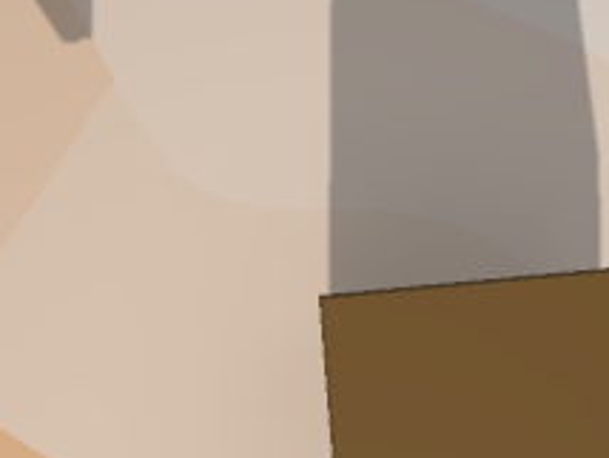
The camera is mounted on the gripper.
The spot at pixel (217, 177) is at a depth of 14.0 cm.
The spot at pixel (590, 1) appears at a camera distance of 14.2 cm.
The spot at pixel (223, 18) appears at a camera distance of 14.5 cm.
The spot at pixel (559, 231) has a depth from the camera of 13.6 cm.
